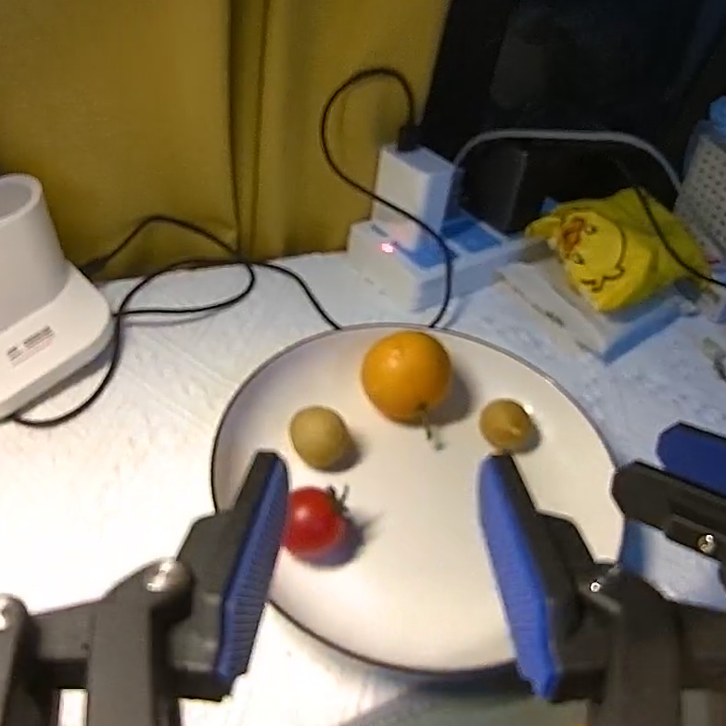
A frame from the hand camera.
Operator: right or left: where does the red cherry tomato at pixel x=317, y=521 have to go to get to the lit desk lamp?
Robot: left
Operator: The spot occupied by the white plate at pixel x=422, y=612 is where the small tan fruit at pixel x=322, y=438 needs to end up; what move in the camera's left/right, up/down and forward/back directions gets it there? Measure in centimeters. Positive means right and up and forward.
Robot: (+4.1, -6.4, -3.6)
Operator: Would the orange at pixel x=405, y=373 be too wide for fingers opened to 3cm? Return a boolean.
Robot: true
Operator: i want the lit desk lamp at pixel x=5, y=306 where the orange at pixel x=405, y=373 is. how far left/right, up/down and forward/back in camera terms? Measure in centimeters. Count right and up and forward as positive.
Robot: (+20.8, -3.2, +0.5)
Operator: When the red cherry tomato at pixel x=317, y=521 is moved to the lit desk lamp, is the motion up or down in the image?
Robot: up
